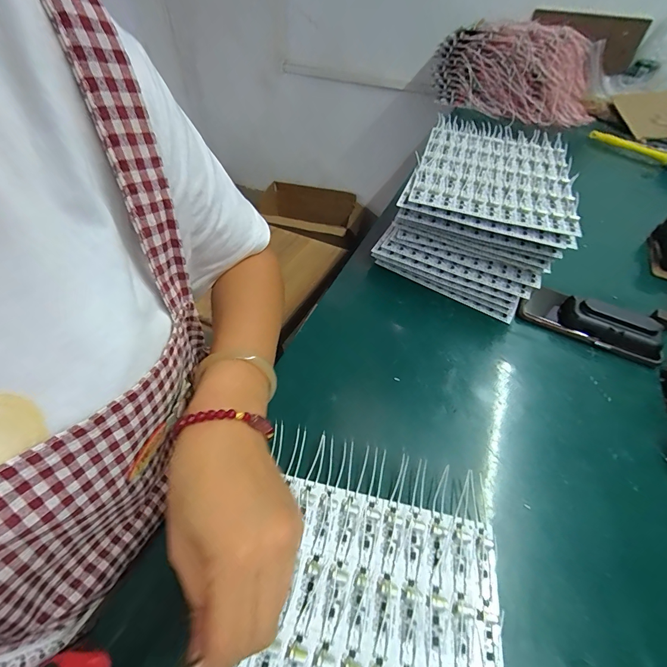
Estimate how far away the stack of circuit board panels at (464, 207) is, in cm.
51.9
